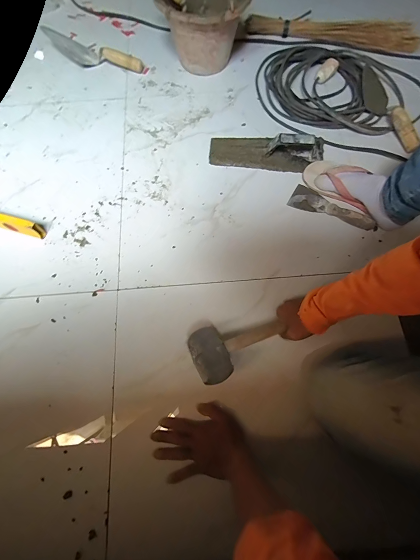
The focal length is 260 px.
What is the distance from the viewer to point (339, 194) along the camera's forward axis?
0.635 metres

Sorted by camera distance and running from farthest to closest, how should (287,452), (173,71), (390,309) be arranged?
(173,71), (287,452), (390,309)

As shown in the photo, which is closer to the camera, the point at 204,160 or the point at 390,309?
the point at 390,309

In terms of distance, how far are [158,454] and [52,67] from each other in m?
1.144

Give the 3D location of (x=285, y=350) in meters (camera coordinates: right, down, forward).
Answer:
(0.156, 0.146, 0.537)

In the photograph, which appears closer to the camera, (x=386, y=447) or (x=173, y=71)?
(x=386, y=447)

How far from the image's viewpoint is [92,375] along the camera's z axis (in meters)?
0.523

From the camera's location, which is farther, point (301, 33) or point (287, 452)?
point (301, 33)

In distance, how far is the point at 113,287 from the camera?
58.3 cm

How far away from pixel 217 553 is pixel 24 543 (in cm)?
34.5

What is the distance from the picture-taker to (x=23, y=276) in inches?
23.55

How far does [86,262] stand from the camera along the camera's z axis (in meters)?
0.605

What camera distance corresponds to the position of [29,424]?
1.609ft

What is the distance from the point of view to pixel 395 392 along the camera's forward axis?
37.4 cm

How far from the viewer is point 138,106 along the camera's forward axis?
784 mm

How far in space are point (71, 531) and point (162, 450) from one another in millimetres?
195

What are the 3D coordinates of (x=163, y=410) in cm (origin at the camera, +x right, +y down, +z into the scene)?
(-8.9, 25.3, 50.1)

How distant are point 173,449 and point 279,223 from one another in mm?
527

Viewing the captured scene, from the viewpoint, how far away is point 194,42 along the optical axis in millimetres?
729

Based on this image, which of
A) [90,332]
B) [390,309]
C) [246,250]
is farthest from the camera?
[246,250]

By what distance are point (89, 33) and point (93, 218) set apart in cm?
80.4

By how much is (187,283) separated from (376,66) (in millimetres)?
909

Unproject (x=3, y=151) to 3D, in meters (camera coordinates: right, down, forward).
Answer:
(-0.581, -0.362, 0.729)
